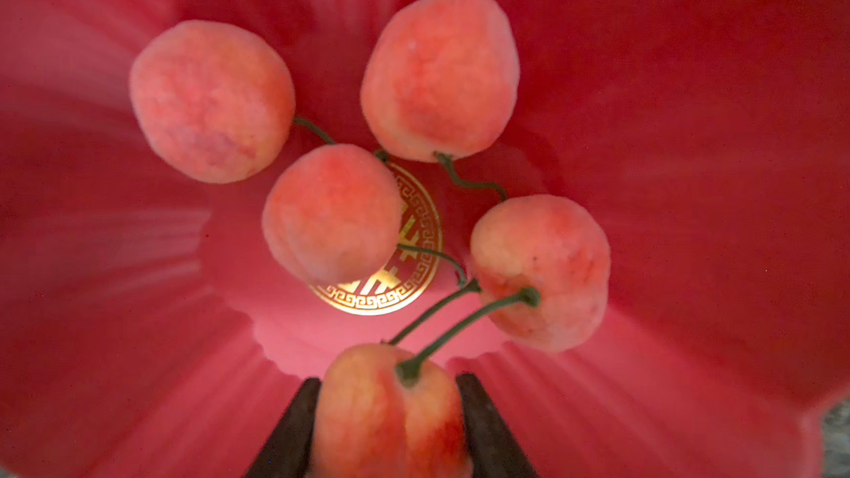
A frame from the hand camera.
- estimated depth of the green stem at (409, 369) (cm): 8.0
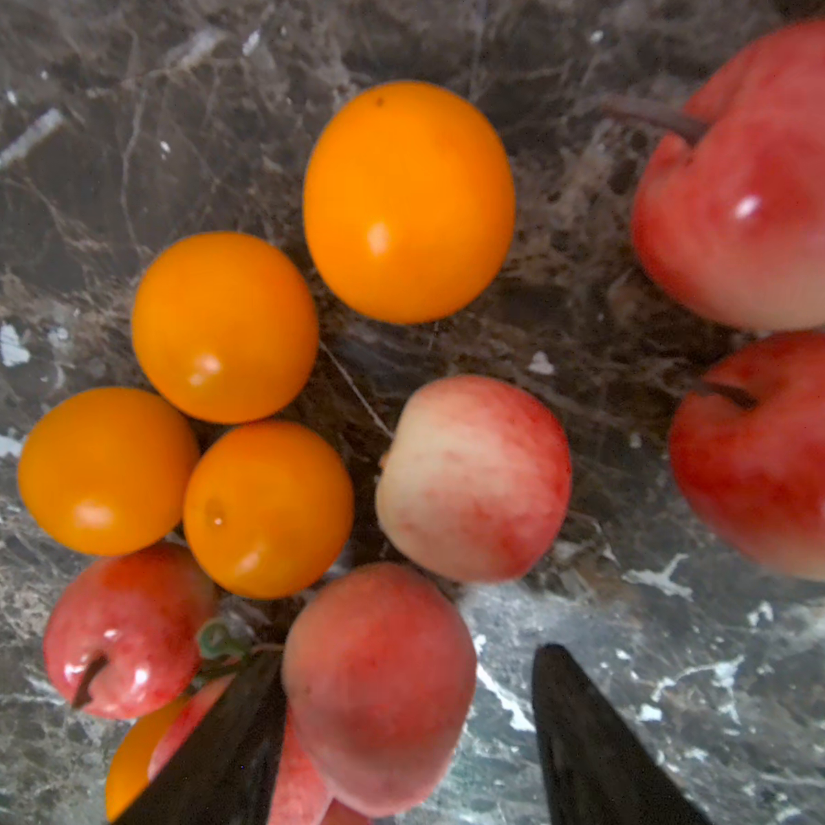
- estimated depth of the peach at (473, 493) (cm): 7.0
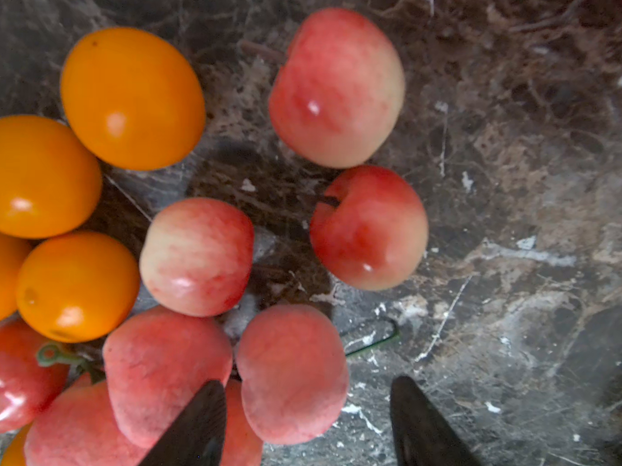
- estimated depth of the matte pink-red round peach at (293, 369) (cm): 9.0
